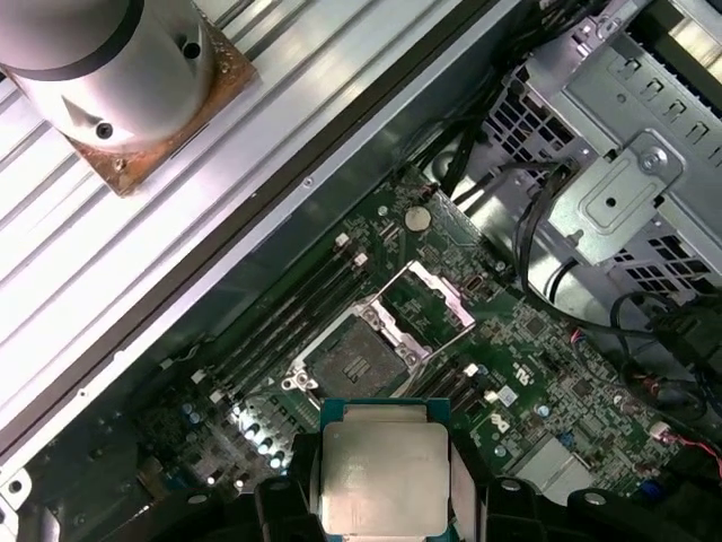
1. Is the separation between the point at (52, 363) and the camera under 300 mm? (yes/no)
No
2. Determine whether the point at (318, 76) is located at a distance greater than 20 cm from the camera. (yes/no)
Yes
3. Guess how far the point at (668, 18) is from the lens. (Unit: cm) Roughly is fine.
I'd estimate 27 cm.
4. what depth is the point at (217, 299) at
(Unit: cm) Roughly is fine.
Roughly 27 cm.
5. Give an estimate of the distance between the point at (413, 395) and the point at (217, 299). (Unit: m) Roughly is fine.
Close to 0.16 m.
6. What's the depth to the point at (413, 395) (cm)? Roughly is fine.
Its depth is about 34 cm.
